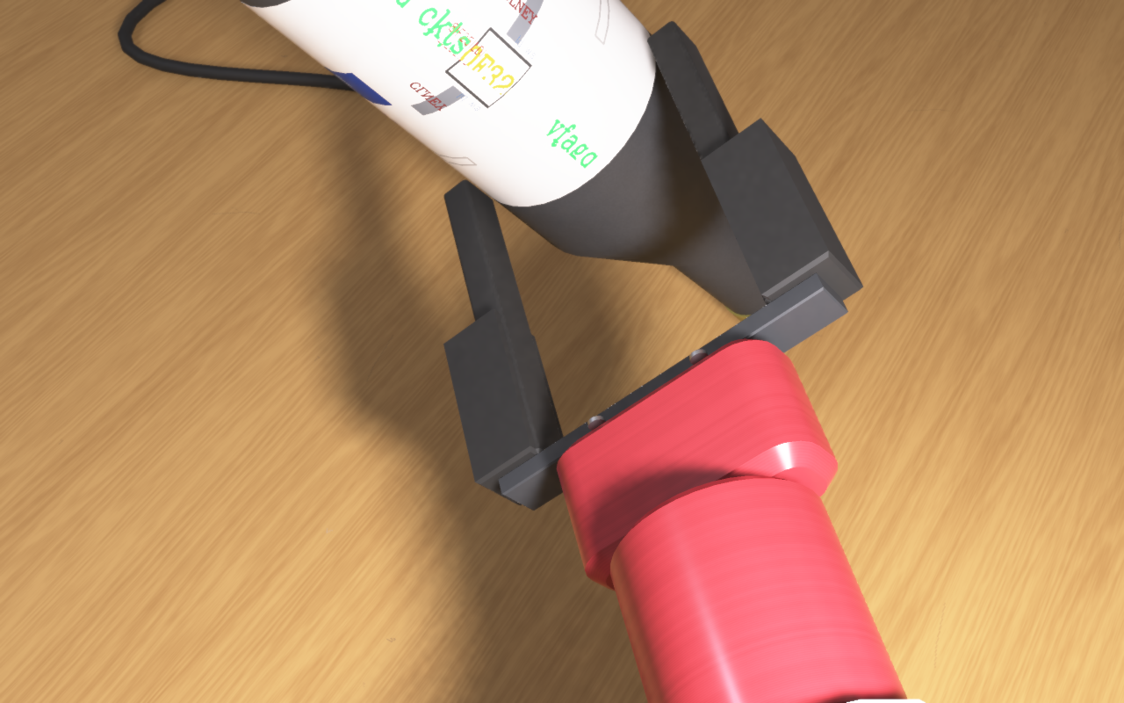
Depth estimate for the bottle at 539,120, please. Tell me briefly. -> The z-distance from the camera to the bottle at 539,120 is 38.4 centimetres.
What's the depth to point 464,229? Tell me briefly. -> From the lens, point 464,229 is about 42.1 centimetres away.
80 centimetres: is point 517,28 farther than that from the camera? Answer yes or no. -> No
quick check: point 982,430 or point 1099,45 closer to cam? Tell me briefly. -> In the depth comparison of point 982,430 and point 1099,45, the closer one is point 982,430.
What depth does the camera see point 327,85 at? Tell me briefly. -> Looking through the camera, point 327,85 is about 64.6 centimetres away.
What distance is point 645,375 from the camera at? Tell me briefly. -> Relative to the camera, point 645,375 sits at a depth of 53.0 centimetres.
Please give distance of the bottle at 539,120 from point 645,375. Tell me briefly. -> The segment joining the bottle at 539,120 and point 645,375 has a length of 17.2 centimetres.
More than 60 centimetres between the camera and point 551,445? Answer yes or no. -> No
